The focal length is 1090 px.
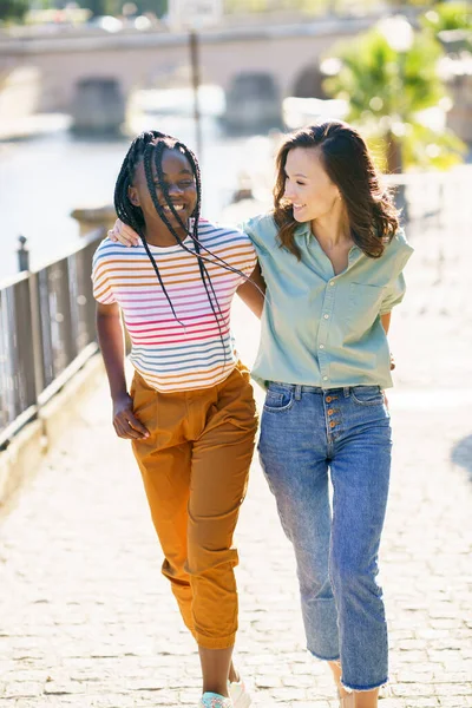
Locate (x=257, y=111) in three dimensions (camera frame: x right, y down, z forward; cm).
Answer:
(123, -1371, 6188)

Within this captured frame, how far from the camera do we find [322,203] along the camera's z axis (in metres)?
2.89

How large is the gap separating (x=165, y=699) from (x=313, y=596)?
65 centimetres

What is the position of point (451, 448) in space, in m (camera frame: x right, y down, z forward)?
(1.18, 0.52, 6.00)

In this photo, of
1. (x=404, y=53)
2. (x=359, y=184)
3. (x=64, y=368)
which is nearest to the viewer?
(x=359, y=184)

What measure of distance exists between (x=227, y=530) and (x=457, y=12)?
28.9 meters

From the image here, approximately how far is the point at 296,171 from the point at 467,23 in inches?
1146

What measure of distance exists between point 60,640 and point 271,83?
6140 cm

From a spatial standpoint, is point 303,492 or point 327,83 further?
point 327,83

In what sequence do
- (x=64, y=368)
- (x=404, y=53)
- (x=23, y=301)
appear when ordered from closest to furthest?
(x=23, y=301)
(x=64, y=368)
(x=404, y=53)

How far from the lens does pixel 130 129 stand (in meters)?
61.3

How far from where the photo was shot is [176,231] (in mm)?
2914

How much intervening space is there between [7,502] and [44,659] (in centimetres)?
170

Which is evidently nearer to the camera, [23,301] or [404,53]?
[23,301]

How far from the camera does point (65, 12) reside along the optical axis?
78.5 meters

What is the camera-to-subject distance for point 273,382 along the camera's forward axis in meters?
3.00

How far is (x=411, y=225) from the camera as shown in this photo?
1535cm

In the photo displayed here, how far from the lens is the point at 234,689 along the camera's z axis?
310cm

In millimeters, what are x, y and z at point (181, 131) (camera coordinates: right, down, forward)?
(-2954, -11975, 58906)

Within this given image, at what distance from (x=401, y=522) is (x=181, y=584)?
2026 millimetres

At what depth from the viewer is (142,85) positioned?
6431 cm

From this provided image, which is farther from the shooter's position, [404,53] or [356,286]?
[404,53]

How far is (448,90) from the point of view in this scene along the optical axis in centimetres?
3606
